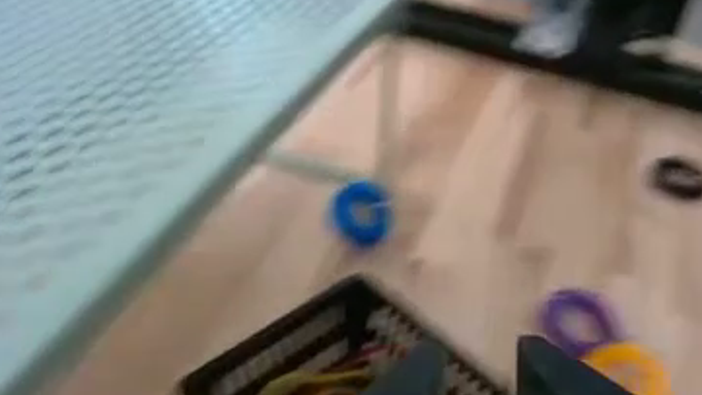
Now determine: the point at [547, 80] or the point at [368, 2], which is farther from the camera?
The point at [547, 80].
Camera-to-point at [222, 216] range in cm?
Around 44.9 cm.
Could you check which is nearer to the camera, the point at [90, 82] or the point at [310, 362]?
The point at [90, 82].
